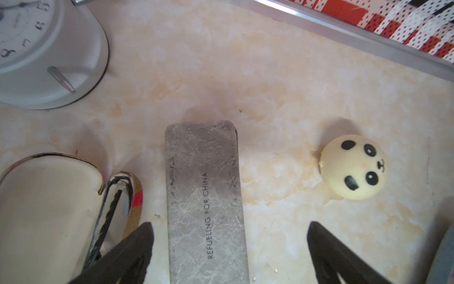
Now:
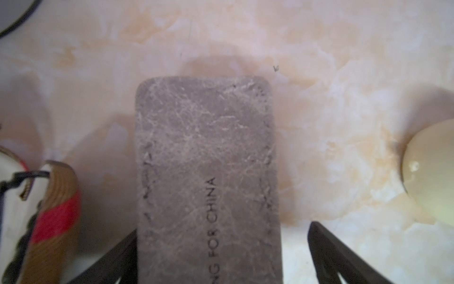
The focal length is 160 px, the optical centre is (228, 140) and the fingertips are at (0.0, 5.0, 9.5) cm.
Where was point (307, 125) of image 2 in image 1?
[261, 143]
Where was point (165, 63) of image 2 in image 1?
[175, 111]
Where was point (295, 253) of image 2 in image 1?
[257, 222]
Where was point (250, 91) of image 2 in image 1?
[223, 128]
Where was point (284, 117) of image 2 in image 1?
[247, 138]
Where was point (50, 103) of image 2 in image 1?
[107, 137]
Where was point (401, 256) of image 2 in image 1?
[323, 221]
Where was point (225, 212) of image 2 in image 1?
[212, 190]
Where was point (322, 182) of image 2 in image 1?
[271, 177]
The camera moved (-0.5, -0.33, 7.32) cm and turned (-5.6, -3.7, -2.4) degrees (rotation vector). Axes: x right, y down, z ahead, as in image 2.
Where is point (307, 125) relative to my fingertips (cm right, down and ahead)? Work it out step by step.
Match in image 1: (261, 143)
Lens distortion: small
With the camera's turn undone = (261, 143) rotated by (5.6, 3.7, 2.4) degrees = (272, 129)
Disparity in x = 272 - 307 = -35 px
Pixels from centre = 272 - 228 = 44 px
Depth = (focal length * move right - pixels from centre * move ahead) / disparity = (160 * (-0.5) - 44 * 7.32) / (-35) = (-80 - 322.08) / (-35) = -402.08 / (-35) = 11.5 cm
Right of the camera = (x - centre x) * depth / focal length = (307 - 228) * 11.5 / 160 = 5.7 cm
Down from the camera = (y - centre y) * depth / focal length = (125 - 140) * 11.5 / 160 = -1.1 cm
Offset = (right, down, depth) - fingertips = (5.7, -1.1, 11.5) - (0.0, 5.0, 9.5) = (5.7, -6.1, 2.0) cm
Between the fingers? no
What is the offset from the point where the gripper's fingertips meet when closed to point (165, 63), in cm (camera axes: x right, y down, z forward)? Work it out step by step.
Match in image 1: (175, 111)
Lens distortion: small
With the camera's turn undone = (175, 111) rotated by (5.6, 3.7, 2.4) degrees = (187, 93)
Disparity in y = 93 - 63 = 30 px
Pixels from centre = 93 - 140 = -47 px
Depth = (focal length * move down - pixels from centre * move ahead) / disparity = (160 * (-0.33) - (-47) * 7.32) / 30 = (-52.8 - (-344.04)) / 30 = 291.24 / 30 = 9.7 cm
Right of the camera ≈ -3.9 cm
Down from the camera ≈ -4.4 cm
Offset = (right, down, depth) - fingertips = (-3.9, -4.4, 9.7) - (0.0, 5.0, 9.5) = (-3.9, -9.4, 0.2) cm
Between the fingers? no
